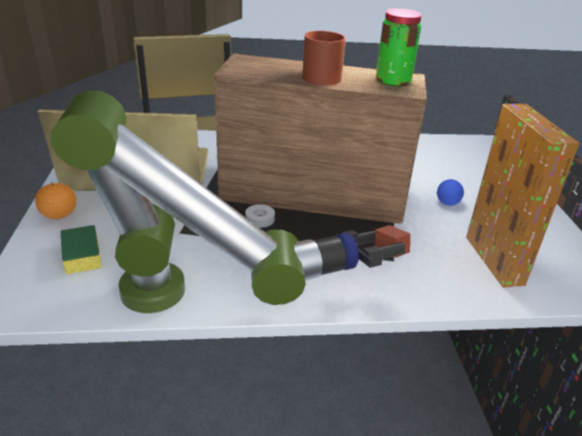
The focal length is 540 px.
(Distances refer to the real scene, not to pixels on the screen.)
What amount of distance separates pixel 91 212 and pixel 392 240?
0.693 m

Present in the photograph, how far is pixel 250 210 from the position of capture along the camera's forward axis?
1.235m

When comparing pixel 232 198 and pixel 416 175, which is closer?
pixel 232 198

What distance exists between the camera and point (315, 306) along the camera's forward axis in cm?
100.5

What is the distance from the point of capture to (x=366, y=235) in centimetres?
101.0

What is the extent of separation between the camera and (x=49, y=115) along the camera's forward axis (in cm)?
117.7

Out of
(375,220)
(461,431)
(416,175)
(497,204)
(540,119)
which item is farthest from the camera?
(461,431)

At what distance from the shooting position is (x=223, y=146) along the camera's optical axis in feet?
4.002

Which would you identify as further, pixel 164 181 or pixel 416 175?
pixel 416 175

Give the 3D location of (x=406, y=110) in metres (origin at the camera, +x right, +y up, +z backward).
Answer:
(0.240, 0.223, -1.097)

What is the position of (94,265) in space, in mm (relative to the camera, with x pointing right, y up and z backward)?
(-383, -93, -1063)

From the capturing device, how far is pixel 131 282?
3.243ft

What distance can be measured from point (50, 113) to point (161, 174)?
49.5 centimetres

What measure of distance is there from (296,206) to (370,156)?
22.2 cm

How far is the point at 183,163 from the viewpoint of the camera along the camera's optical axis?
126.9 centimetres

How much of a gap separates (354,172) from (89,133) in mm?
598

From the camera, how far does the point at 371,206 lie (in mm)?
1237
